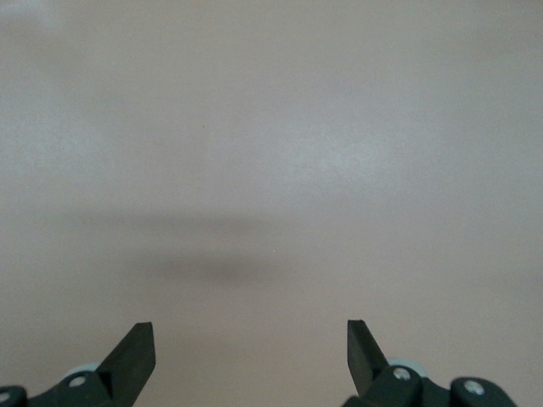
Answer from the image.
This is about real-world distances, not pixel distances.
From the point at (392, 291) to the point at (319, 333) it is 0.15 m.
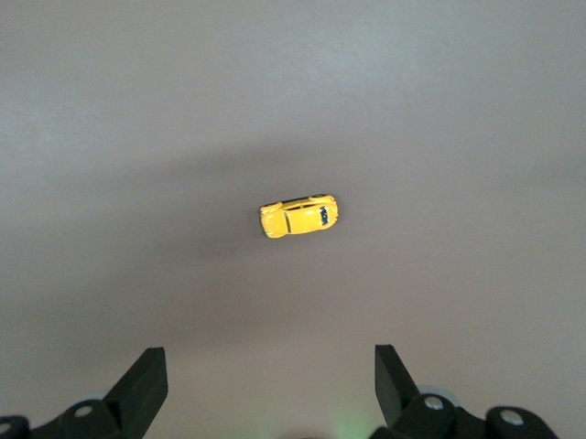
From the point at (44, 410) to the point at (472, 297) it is 0.76 m.
